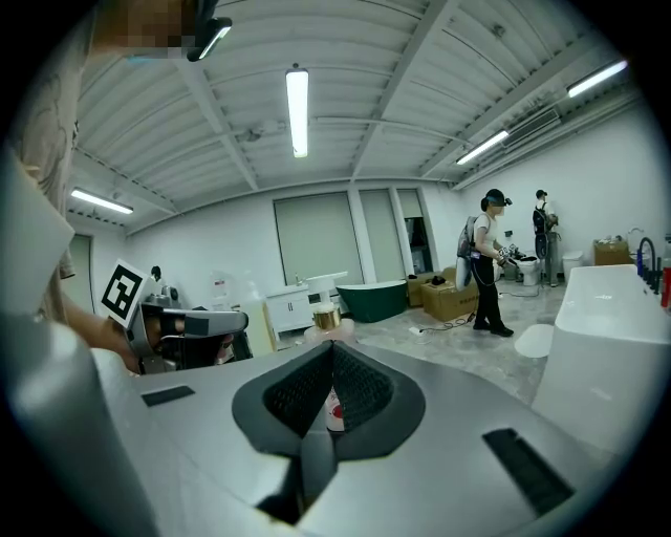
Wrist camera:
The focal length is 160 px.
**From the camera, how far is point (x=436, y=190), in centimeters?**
343.7 centimeters

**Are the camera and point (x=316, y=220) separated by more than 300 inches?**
no

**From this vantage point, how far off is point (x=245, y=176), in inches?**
87.1 inches

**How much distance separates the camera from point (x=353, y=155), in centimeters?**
255.5 centimeters

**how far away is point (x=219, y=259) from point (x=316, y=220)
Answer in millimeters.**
2086 millimeters

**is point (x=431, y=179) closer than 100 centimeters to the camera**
no

